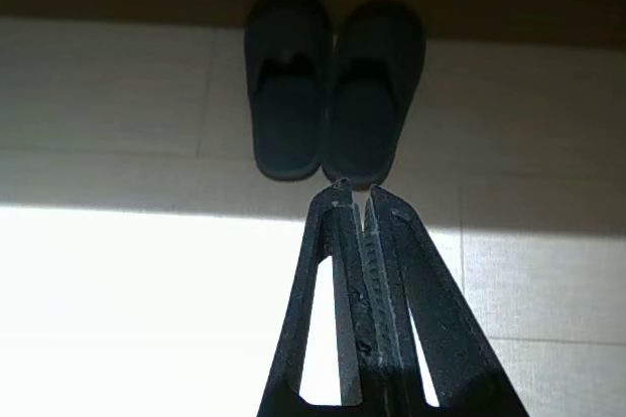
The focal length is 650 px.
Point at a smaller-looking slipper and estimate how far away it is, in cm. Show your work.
Pixel: (287, 26)
Edge pixels: (248, 83), (325, 83)
Apparent size = 325 - 248 = 77 px
Physical size: about 9.1 cm
Depth = focal length * physical size / apparent size = 650 * 9.1 / 77 = 76.8 cm
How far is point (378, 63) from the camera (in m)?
0.768
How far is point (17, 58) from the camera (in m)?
0.809
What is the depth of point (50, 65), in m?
0.806
